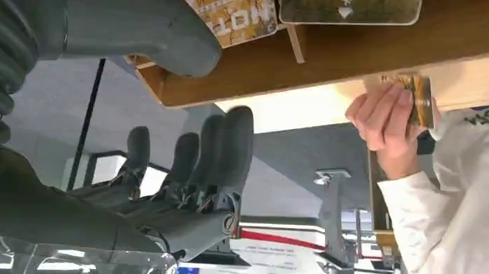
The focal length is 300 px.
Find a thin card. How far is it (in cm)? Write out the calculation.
Position in the image: (355, 4)
Endpoints: (280, 4), (420, 4)
Size in pixels = 420 - 280 = 140 px
Real size: about 5.7 cm
Distance = focal length * real size / size in pixels = 300 * 5.7 / 140 = 12.2 cm
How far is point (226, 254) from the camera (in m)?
1.26
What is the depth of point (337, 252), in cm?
284.9
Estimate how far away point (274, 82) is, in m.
0.17
